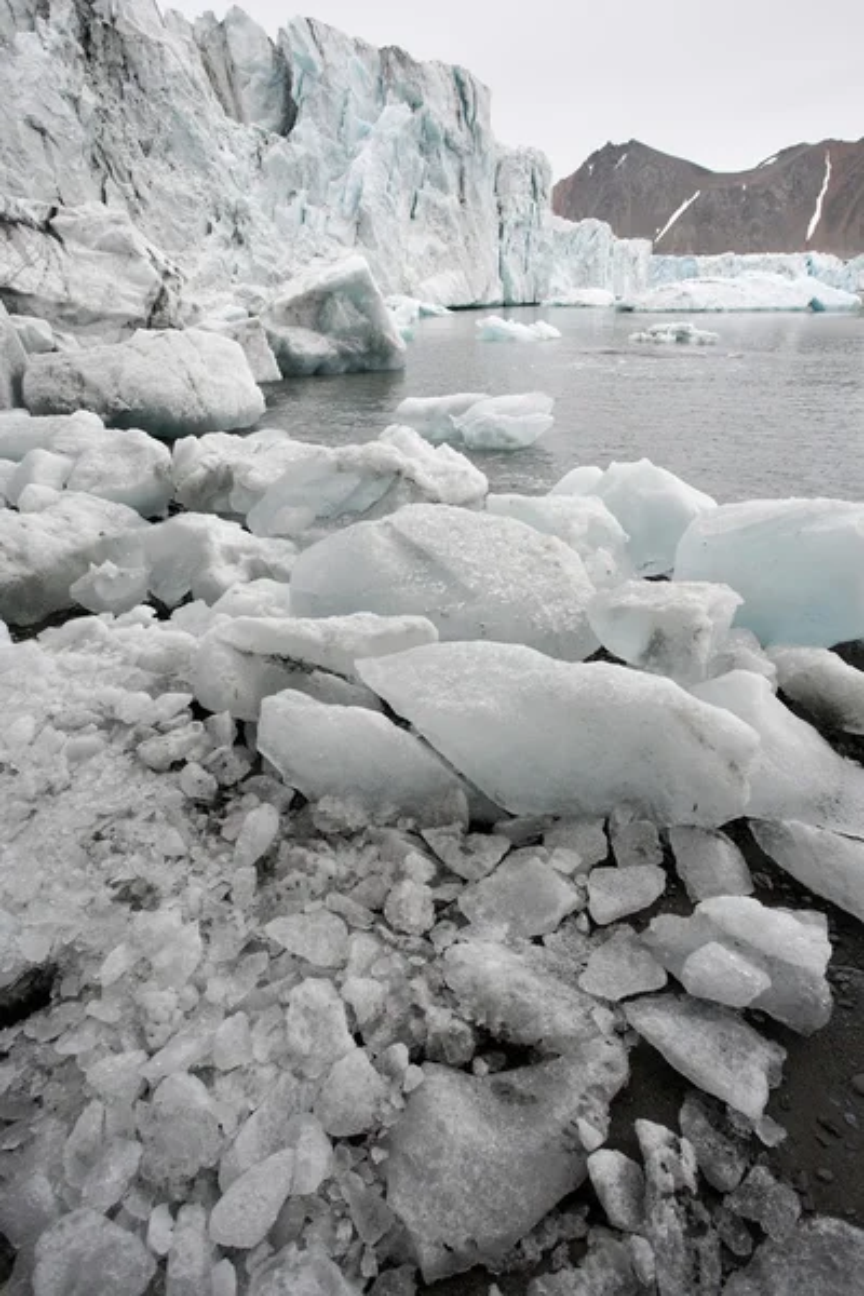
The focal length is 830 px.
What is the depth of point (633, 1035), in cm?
168.0
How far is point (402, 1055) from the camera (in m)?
1.60
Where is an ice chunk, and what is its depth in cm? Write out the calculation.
Location: (571, 731)
Edges: (363, 679), (744, 778)
Span in the image = sqrt((744 - 363)^2 + (778 - 679)^2) = 394 px
Actual span ≈ 104.5 cm
Distance from the camera = focal length * actual span / span in the image = 830 * 104.5 / 394 = 220.1 cm
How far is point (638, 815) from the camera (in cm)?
220.0
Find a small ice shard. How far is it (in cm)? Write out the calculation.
Location: (493, 1154)
Edges: (409, 1232), (618, 1042)
Span in the image = sqrt((618 - 409)^2 + (1232 - 1042)^2) = 282 px
Actual span ≈ 49.5 cm
Distance from the camera = focal length * actual span / span in the image = 830 * 49.5 / 282 = 145.7 cm
